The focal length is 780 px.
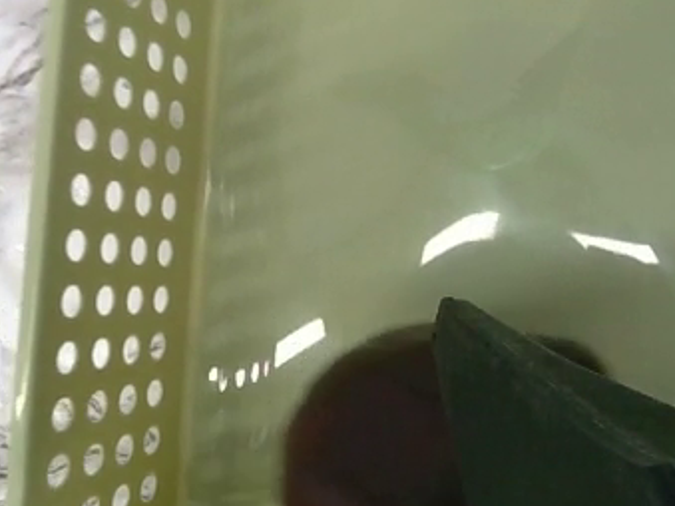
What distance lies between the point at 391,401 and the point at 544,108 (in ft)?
0.342

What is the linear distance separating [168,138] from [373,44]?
7.2 centimetres

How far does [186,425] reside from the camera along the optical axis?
26.2cm

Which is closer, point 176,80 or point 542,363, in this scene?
point 542,363

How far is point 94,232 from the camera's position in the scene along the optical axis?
0.208m

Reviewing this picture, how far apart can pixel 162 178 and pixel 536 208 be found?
0.113m

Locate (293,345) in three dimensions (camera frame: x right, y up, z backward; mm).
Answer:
(-15, -30, -255)

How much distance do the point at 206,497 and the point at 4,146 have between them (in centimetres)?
15.3

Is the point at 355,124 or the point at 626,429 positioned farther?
the point at 355,124

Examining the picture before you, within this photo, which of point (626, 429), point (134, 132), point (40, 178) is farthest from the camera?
point (134, 132)

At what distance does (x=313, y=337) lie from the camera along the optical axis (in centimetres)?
25.4

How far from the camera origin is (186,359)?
0.261 metres

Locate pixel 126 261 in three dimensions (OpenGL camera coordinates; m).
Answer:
(-0.062, -0.003, -0.225)

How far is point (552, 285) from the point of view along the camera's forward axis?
23.6 centimetres

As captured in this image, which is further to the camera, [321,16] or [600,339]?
[321,16]

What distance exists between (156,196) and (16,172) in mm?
87

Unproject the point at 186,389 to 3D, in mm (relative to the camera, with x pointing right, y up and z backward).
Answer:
(-51, -46, -261)

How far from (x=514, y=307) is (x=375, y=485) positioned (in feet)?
0.259

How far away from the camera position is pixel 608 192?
23.3cm

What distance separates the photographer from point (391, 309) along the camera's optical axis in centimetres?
24.8

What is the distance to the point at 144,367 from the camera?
237 mm

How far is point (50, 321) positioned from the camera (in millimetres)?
194

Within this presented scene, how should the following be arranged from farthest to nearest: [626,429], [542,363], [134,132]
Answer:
[134,132] > [542,363] > [626,429]
